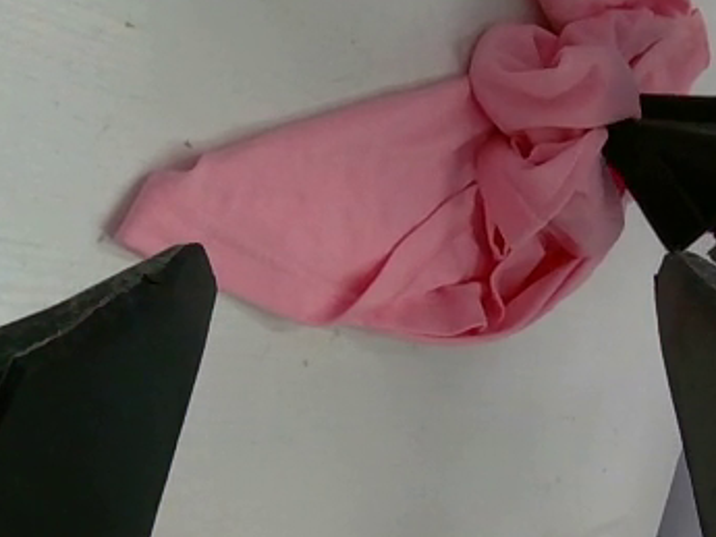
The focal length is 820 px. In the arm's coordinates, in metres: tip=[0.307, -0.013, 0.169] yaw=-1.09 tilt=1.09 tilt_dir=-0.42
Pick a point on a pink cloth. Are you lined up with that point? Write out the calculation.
Pink cloth: at (441, 210)
Where the gripper would land if lowered vertically: (4, 146)
Gap right in the image ≈ 0.200 m
Gap up in the image ≈ -0.076 m
Image right, in the arm's axes = (cos(yaw), sin(yaw)) = (cos(-1.09), sin(-1.09)) = (0.462, -0.887)
Image up, in the arm's axes = (-sin(yaw), cos(yaw)) = (0.887, 0.462)
Move = gap right × image right + gap up × image up = 0.200 × (0.462, -0.887) + (-0.076) × (0.887, 0.462) = (0.025, -0.213) m
New position = tip + move = (0.307, -0.013) + (0.025, -0.213) = (0.332, -0.226) m
Distance to move = √(0.025² + (-0.213)²) = 0.214 m
Lined up (within 0.02 m)? 0.214 ≥ 0.02, so no
